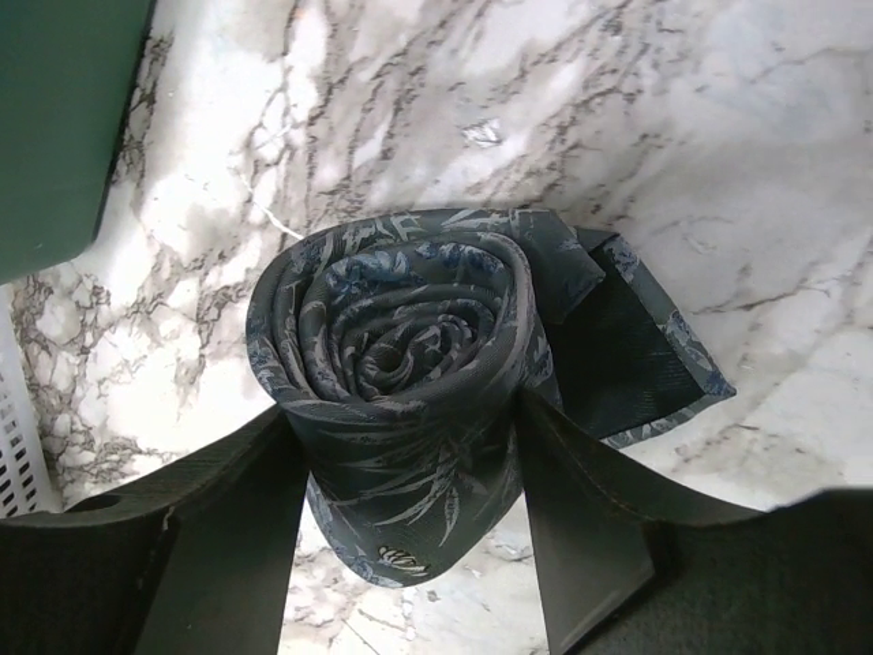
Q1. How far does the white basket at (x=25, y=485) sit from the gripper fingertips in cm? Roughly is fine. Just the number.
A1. 29

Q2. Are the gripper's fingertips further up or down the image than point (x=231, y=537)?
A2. up

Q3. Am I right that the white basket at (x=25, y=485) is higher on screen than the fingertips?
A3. no

